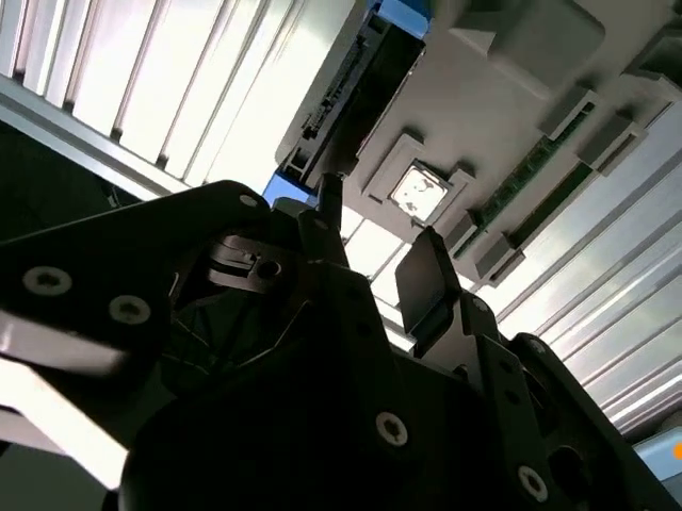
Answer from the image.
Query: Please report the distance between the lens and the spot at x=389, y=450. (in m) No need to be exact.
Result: Roughly 0.06 meters.
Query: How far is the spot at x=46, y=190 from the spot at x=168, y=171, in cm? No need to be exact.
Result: Roughly 125 centimeters.
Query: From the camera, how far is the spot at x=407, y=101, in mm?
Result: Roughly 291 millimeters.
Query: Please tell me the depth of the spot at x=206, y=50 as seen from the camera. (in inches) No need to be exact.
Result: Roughly 12 inches.
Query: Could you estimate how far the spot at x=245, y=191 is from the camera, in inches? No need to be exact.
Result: Roughly 4 inches.
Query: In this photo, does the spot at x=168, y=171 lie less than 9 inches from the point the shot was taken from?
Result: No.
